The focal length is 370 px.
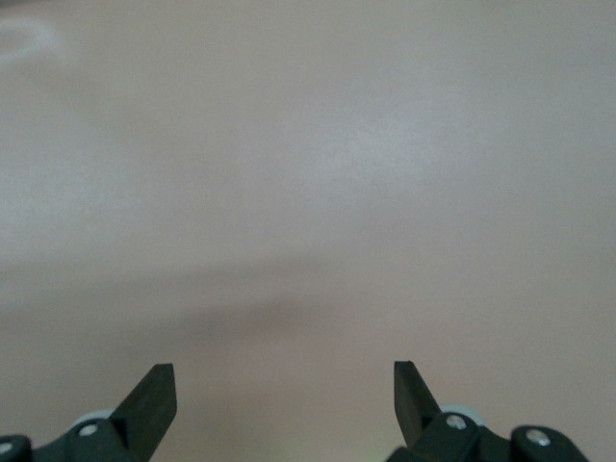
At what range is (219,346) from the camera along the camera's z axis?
0.68 metres

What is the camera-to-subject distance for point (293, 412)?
685mm

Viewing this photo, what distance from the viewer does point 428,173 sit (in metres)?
0.63

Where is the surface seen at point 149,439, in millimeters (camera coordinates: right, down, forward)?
(-55, 70, 125)

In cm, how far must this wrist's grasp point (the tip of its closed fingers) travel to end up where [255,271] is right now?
50.5

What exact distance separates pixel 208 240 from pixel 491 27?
59.4 centimetres

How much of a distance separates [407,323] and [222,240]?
359 mm

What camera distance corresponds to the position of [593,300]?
2.106 feet

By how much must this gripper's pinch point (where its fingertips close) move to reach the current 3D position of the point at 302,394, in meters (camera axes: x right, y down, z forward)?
(-0.003, 0.237, 0.516)

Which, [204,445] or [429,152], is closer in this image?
[429,152]

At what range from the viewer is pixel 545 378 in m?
0.66

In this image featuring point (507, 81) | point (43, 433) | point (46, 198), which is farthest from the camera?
point (43, 433)

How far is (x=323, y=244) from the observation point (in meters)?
0.65

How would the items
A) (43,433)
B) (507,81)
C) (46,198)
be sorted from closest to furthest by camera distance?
(507,81) < (46,198) < (43,433)

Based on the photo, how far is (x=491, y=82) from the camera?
0.61 m

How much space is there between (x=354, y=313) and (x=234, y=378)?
25.3 cm

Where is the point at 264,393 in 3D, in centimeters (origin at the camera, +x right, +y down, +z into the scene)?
(-8.5, 29.6, 68.3)

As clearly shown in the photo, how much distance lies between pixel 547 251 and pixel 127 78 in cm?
78.3

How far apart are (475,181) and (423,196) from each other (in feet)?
0.30

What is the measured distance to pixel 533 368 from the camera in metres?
0.66

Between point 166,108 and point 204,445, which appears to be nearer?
point 166,108

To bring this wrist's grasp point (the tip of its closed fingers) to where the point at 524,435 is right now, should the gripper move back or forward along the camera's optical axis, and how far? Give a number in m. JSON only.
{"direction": "back", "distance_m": 0.064}

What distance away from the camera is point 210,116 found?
638mm

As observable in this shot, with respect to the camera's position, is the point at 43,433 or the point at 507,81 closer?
the point at 507,81

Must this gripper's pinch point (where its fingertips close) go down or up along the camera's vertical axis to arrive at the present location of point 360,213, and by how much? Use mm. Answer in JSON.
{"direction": "up", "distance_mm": 93}

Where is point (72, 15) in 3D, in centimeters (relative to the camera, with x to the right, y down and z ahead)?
(-40.6, -37.0, 63.0)

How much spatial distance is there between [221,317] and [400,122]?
462 mm
